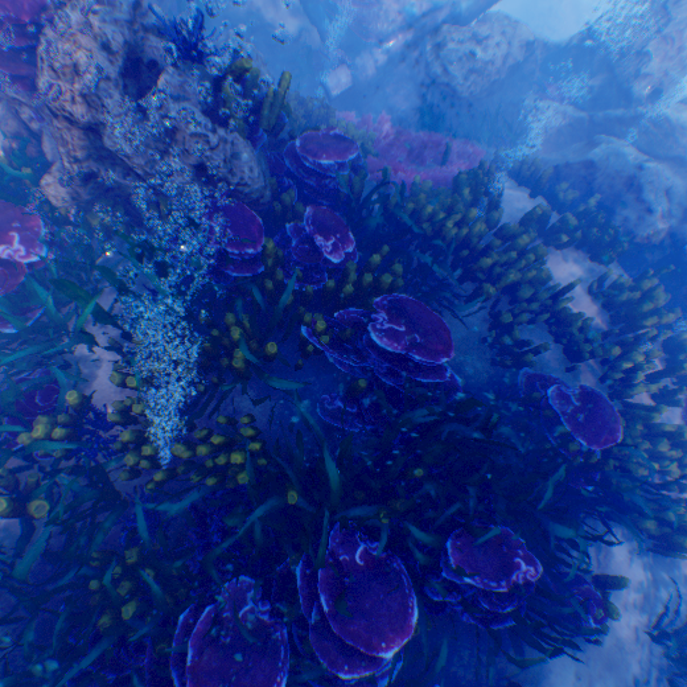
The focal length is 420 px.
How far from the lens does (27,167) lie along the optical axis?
561 centimetres

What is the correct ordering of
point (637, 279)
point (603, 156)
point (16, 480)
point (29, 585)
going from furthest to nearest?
point (603, 156)
point (637, 279)
point (16, 480)
point (29, 585)

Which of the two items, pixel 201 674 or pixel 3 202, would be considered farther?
pixel 3 202

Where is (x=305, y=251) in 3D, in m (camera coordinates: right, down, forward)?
(-0.49, -1.14, 5.40)

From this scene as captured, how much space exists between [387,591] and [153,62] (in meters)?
6.11

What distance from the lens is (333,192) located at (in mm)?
6724

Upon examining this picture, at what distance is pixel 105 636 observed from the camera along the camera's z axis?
368 cm

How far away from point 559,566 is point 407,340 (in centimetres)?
389

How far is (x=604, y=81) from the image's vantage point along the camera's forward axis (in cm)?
1231

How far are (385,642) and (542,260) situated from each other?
6.03m

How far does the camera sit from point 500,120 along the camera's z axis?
13.2 m

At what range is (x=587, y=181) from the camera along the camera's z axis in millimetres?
9881

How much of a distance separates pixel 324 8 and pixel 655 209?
10.1 m

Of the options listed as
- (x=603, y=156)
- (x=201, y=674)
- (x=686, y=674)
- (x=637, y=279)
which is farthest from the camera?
(x=603, y=156)

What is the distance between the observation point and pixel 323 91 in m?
12.4

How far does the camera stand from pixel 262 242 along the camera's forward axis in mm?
5029

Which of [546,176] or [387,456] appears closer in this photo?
[387,456]

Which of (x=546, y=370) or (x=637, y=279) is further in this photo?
(x=637, y=279)

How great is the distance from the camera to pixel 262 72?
22.2ft

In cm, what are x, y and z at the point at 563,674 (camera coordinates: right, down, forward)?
(280, 424, 530)

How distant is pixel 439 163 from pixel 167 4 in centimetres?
681

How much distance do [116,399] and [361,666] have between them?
12.9 ft

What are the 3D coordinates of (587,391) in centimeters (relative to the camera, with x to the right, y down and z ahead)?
(324, 67, 578)
